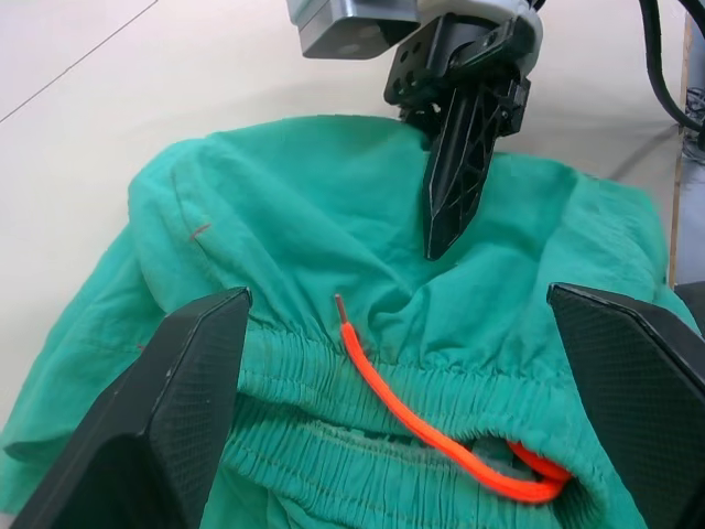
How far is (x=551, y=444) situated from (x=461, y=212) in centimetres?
10.1

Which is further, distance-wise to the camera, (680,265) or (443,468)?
(680,265)

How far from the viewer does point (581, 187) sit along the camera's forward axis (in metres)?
0.19

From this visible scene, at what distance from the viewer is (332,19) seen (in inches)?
6.75

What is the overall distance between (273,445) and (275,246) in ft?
0.24

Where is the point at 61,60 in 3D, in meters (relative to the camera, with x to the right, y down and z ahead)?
(-0.201, -0.141, 0.300)

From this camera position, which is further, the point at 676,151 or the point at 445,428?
the point at 676,151

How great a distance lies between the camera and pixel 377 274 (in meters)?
0.17

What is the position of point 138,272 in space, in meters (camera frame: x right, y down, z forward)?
(-0.082, 0.004, 0.167)

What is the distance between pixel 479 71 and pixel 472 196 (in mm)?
53

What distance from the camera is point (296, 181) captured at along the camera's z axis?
19.3 centimetres

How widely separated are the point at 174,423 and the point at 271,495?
93mm

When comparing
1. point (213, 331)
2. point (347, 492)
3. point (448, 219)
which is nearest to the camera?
point (213, 331)

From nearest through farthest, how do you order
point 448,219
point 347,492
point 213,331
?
1. point 213,331
2. point 347,492
3. point 448,219

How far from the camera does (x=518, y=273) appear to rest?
18.4 centimetres

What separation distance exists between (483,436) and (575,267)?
6.9cm

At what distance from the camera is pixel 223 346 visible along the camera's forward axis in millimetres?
82

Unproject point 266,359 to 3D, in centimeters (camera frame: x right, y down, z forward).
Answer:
(-2.9, 3.3, 14.7)

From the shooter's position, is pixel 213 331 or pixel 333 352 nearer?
pixel 213 331

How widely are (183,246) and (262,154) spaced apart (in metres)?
0.06

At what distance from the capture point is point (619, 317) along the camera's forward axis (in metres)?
0.07

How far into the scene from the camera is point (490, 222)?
199 millimetres

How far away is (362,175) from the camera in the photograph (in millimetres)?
198
